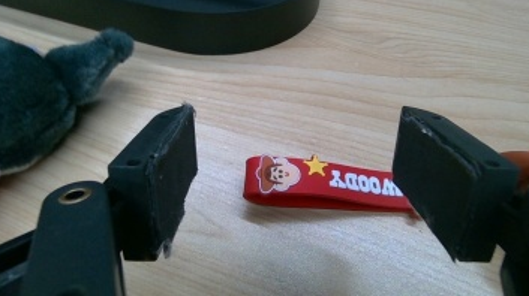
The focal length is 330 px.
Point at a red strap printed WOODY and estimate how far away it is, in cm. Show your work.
Location: (288, 181)
Opposite edges: (327, 209), (329, 164)
Size in the image = √((329 - 327)² + (209 - 164)²) = 45 px
Actual size ≈ 1.9 cm
Depth = focal length · actual size / size in the image = 330 · 1.9 / 45 = 13.9 cm
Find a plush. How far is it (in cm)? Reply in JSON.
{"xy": [21, 90], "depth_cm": 12.7}
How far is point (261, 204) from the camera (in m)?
0.136
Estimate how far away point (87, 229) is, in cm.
5.6
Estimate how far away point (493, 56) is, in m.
0.212
